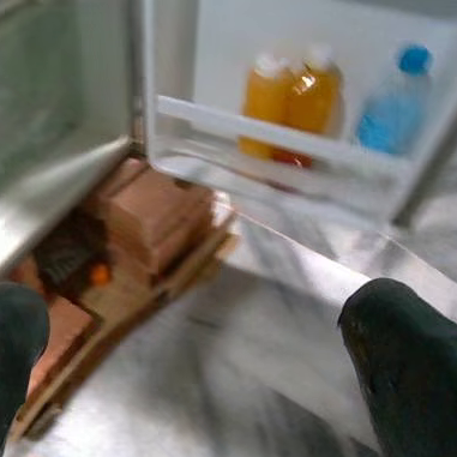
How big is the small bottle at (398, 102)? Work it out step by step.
True size ~ 10.9 cm
Opposite edges: (382, 151), (417, 46)
Size in the image = sqrt((417 - 382)**2 + (151 - 46)**2) = 111 px
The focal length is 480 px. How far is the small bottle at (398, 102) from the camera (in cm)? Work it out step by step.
Distance from the camera = focal length * true size / size in the image = 480 * 10.9 / 111 = 47.1 cm
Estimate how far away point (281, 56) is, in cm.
56.1
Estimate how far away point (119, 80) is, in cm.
64.5
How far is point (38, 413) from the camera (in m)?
0.770
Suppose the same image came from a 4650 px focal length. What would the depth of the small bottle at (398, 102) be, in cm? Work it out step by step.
Distance from the camera = focal length * true size / size in the image = 4650 * 10.9 / 111 = 456.6 cm
